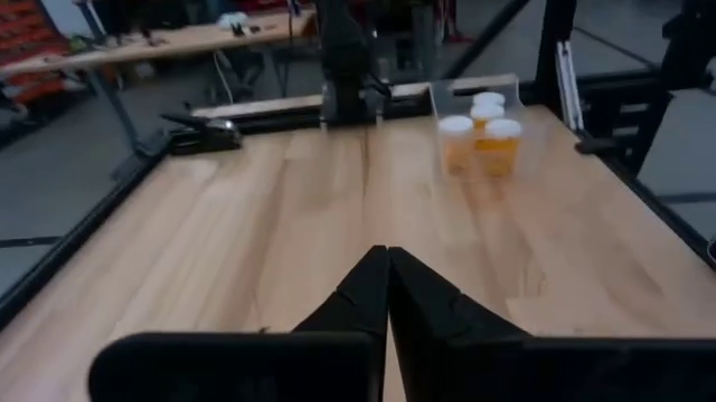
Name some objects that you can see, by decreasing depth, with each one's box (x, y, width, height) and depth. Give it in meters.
- black clamp: [161, 113, 82, 42], 0.691 m
- clear plastic container: [431, 75, 117, 107], 0.541 m
- black clamp: [575, 131, 63, 25], 0.532 m

